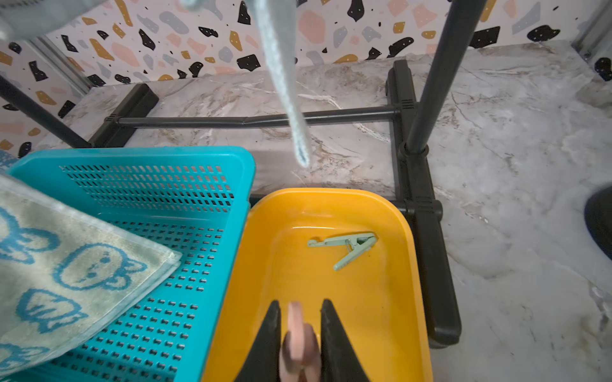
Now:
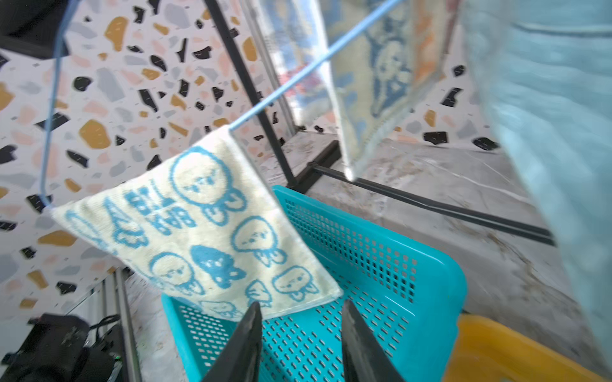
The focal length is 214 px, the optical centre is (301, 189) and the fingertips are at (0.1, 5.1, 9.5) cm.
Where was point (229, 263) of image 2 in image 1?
out of view
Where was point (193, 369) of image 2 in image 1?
out of view
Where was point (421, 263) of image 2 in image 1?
[224, 166]
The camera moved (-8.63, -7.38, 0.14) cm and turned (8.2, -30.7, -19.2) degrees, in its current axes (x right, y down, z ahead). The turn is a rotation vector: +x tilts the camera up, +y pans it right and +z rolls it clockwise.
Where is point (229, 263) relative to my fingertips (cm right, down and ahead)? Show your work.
Same point in image 1: out of view, so can't triangulate
Depth by eye ≈ 22.7 cm
Right of the camera ≈ -7.6 cm
Down from the camera ≈ 7.3 cm
Offset = (right, down, depth) - fingertips = (-7.6, 7.3, 22.7) - (0.1, 5.1, 9.5) = (-7.7, 2.2, 13.2) cm
Between the fingers? no
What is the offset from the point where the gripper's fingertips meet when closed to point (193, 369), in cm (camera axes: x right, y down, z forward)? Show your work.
Same point in image 1: out of view, so can't triangulate
Depth by eye ≈ 23.6 cm
Right of the camera ≈ -11.9 cm
Down from the camera ≈ 18.5 cm
Offset = (right, down, depth) - fingertips = (-11.9, 18.5, 23.6) - (0.1, 5.1, 9.5) = (-12.0, 13.4, 14.1) cm
Between the fingers? no
